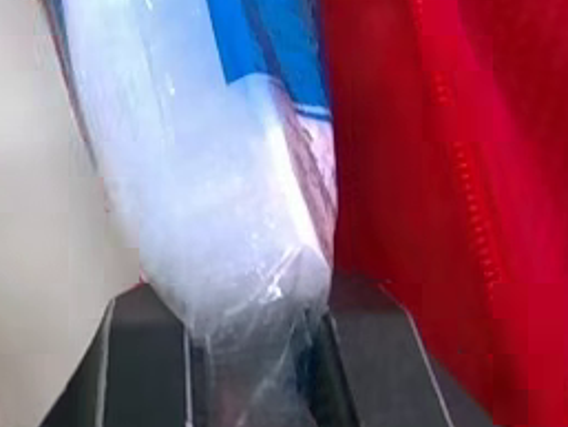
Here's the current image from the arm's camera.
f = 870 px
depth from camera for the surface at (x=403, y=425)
6.6 centimeters
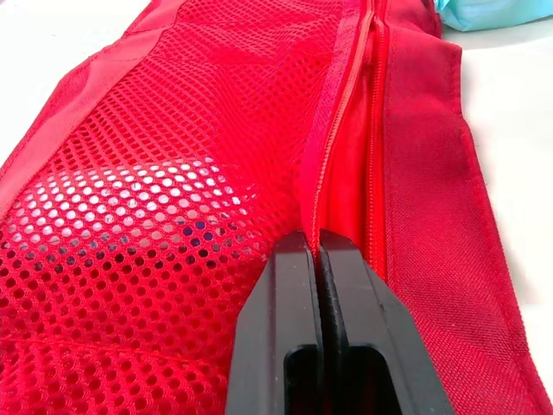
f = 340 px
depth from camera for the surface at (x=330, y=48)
14.6 centimeters
